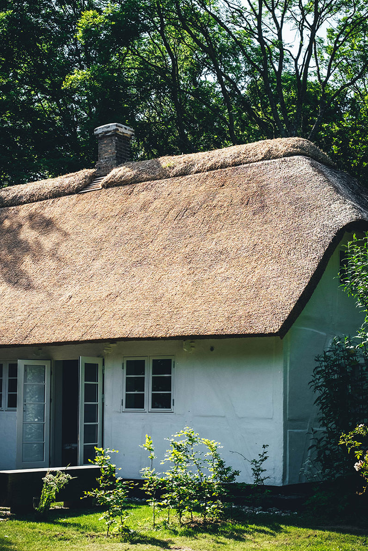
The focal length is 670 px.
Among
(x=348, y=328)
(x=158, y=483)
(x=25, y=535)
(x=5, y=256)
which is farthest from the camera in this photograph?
(x=5, y=256)

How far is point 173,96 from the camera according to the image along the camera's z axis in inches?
901

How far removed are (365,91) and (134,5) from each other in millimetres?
7965

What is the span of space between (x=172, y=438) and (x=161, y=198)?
189 inches

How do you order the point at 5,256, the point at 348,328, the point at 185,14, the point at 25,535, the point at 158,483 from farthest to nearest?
the point at 185,14
the point at 5,256
the point at 348,328
the point at 158,483
the point at 25,535

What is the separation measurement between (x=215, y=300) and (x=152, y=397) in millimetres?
2151

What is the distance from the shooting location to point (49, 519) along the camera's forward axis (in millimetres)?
8154

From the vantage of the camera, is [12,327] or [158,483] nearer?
[158,483]

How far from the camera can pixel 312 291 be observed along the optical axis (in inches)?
368

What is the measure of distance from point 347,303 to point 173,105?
1591cm

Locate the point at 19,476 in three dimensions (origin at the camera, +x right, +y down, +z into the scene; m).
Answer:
(-2.09, 2.56, 8.51)

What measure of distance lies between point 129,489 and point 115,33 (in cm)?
1596

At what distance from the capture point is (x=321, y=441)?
919 cm

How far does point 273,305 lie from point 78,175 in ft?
25.5

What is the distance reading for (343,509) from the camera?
8.12 m

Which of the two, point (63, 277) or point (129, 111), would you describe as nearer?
point (63, 277)

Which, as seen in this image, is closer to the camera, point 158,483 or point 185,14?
point 158,483

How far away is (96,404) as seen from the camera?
37.8 ft

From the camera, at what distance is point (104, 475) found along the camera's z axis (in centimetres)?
894

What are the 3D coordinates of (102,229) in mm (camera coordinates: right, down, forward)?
(-1592, -904, 13119)

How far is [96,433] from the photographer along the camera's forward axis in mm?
11451

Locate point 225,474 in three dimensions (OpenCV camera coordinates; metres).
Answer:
(0.51, 2.47, 8.37)

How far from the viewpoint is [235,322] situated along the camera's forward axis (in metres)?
9.13
